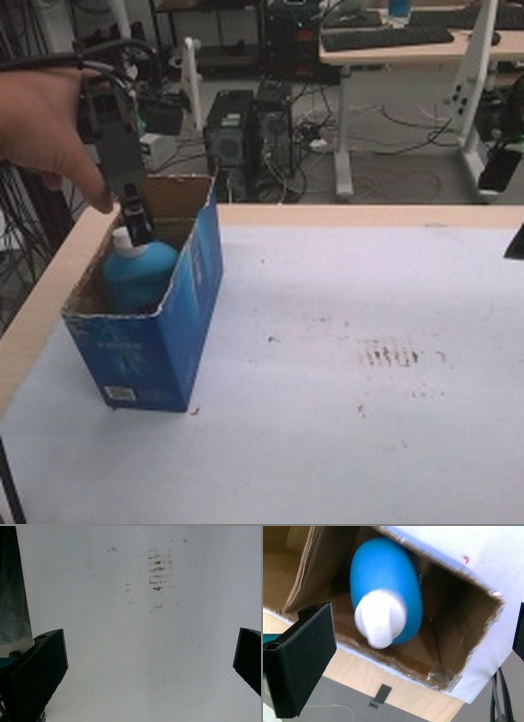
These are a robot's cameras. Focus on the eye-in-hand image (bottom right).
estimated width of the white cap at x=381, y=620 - 32 mm
